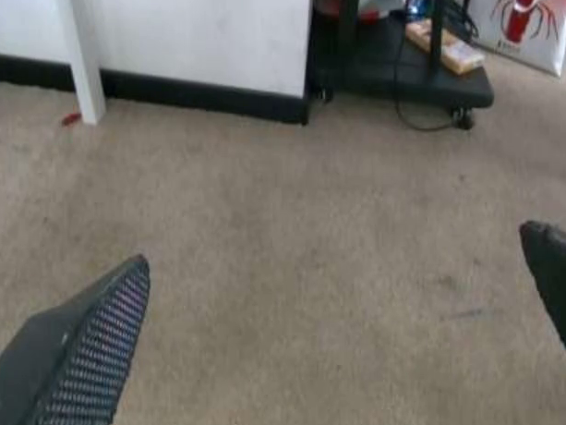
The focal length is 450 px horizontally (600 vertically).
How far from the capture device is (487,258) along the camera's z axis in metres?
0.756

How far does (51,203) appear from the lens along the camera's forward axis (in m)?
0.767

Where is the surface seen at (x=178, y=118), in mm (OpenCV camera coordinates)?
(-216, -146, 950)

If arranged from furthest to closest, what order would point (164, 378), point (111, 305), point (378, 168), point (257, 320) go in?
point (378, 168)
point (257, 320)
point (164, 378)
point (111, 305)

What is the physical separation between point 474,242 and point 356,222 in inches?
8.17

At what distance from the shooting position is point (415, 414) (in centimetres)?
56.7

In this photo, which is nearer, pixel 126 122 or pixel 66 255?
pixel 66 255

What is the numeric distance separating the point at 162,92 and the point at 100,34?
0.485ft

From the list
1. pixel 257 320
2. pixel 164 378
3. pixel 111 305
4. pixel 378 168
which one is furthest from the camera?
pixel 378 168

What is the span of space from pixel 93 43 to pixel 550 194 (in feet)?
3.068

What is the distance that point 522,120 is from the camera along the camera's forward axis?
1.061 metres

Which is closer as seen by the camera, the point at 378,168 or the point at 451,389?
the point at 451,389

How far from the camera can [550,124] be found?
1059 mm

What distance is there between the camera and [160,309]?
648mm

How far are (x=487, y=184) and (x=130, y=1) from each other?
29.73 inches

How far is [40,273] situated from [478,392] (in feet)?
2.103

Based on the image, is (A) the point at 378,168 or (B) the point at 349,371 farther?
(A) the point at 378,168

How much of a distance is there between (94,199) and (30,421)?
765mm

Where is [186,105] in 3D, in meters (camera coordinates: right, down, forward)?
(-0.206, -0.171, 0.975)

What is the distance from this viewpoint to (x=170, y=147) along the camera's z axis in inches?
35.00

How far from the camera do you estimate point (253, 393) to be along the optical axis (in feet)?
1.881

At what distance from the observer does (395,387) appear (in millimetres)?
589

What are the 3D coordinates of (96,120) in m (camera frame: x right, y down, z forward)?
(-0.376, -0.139, 0.920)
